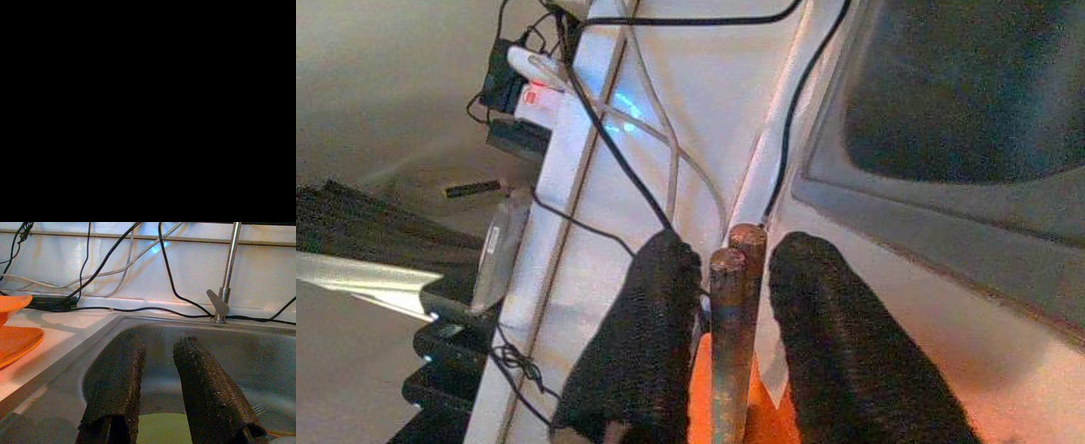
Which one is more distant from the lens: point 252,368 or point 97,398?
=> Point 252,368
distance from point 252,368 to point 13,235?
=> 73.4 centimeters
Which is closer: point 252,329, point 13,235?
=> Point 252,329
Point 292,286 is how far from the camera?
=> 48.5 centimeters
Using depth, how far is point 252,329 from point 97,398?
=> 46.6 centimeters
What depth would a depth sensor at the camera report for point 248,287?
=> 50.1 centimeters
